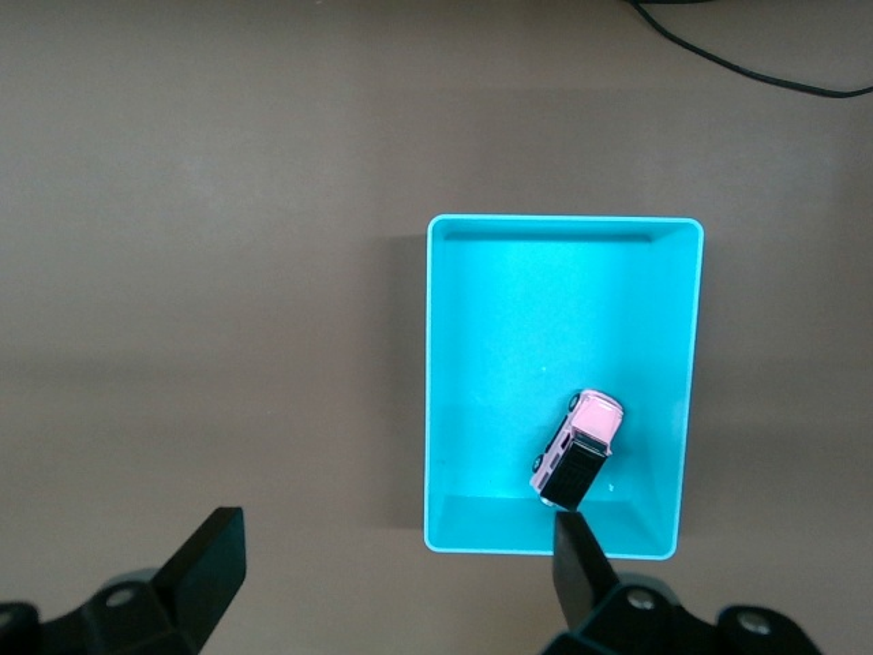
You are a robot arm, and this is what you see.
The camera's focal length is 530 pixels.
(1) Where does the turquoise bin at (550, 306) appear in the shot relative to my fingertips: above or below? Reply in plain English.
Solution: The turquoise bin at (550, 306) appears above the fingertips in the shot.
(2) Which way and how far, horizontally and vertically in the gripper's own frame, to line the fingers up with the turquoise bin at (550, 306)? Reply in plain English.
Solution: The in-plane displacement from the gripper axis to the turquoise bin at (550, 306) amounts to 13.4cm to the right and 3.7cm up.
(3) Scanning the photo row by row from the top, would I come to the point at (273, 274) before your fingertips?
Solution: Yes.
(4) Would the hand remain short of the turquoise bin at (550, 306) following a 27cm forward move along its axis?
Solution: yes
